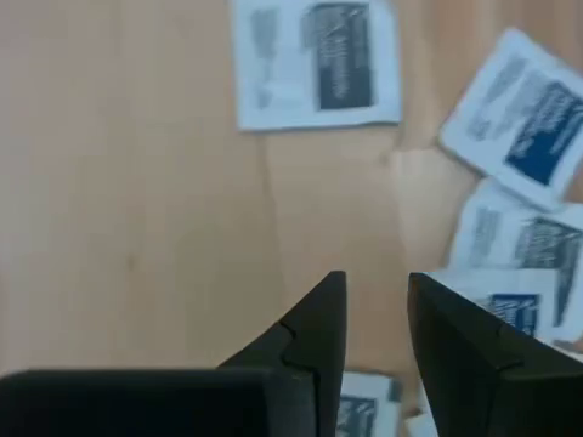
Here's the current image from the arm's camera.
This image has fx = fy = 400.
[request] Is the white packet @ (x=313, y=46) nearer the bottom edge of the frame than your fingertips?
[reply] No.
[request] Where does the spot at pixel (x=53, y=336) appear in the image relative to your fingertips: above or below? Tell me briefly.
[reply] In the image, the spot at pixel (x=53, y=336) is below the fingertips.
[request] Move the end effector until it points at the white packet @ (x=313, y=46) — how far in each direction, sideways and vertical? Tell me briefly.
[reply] Translate 0.8 inches to the left and 2.5 inches up.
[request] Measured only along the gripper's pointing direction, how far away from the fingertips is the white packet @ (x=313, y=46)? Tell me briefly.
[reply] Approx. 2.0 inches.
